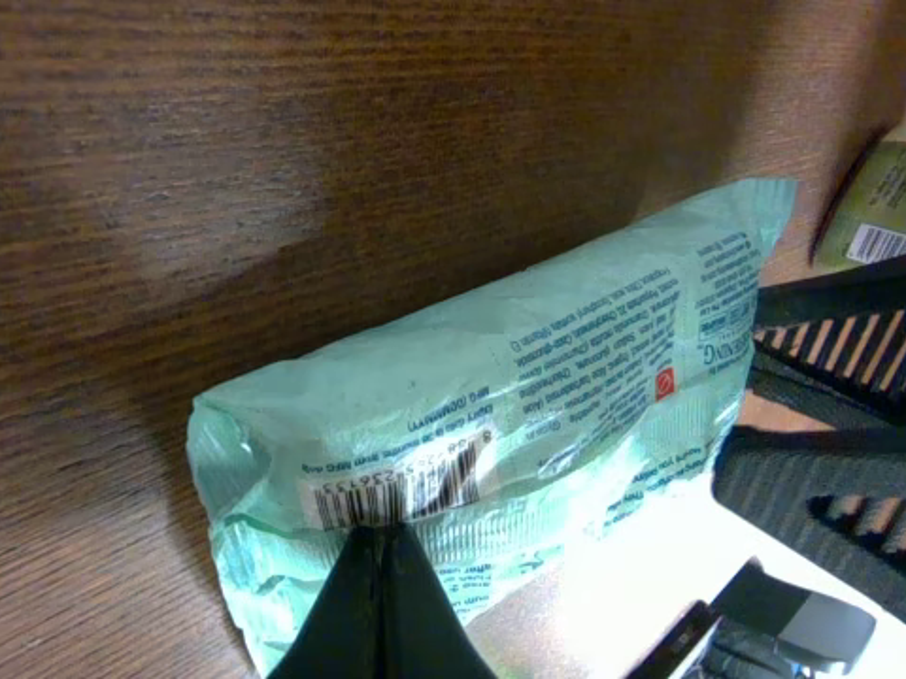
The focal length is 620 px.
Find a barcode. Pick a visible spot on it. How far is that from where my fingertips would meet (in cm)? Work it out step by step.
Where the fingertips would meet: at (379, 557), depth ~ 9.5 cm
Barcode: at (380, 498), depth ~ 8.2 cm
Ahead = object depth - fingertip depth = 8.2 - 9.5 = -1.3 cm
Right of the fingertips ~ 0.0 cm
Down from the fingertips ~ -1.2 cm
Distance = sqrt(ahead**2 + right**2 + down**2) = sqrt((-1.3)**2 + 0.0**2 + (-1.2)**2) = 1.8 cm
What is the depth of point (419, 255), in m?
0.099
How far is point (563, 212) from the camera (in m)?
0.121
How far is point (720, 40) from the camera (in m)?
0.130
